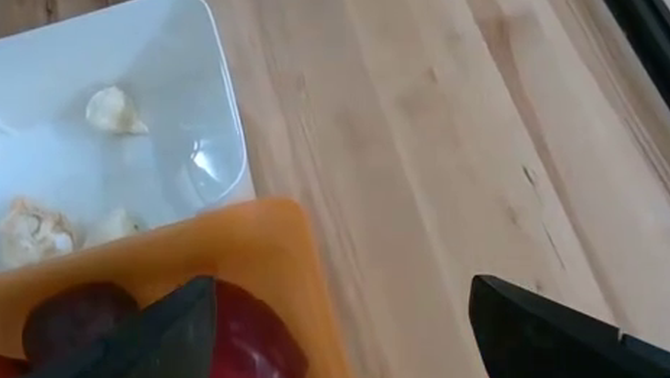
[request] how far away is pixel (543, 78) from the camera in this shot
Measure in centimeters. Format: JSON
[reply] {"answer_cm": 34.2}
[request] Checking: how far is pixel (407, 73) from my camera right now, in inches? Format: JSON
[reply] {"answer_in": 13.7}
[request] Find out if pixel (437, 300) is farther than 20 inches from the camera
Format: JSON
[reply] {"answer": false}
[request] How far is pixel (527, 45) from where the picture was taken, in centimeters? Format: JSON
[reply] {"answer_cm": 35.3}
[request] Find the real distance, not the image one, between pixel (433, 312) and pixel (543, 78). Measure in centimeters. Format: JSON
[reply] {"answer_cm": 18.4}
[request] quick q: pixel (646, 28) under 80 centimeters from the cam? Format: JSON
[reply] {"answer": true}
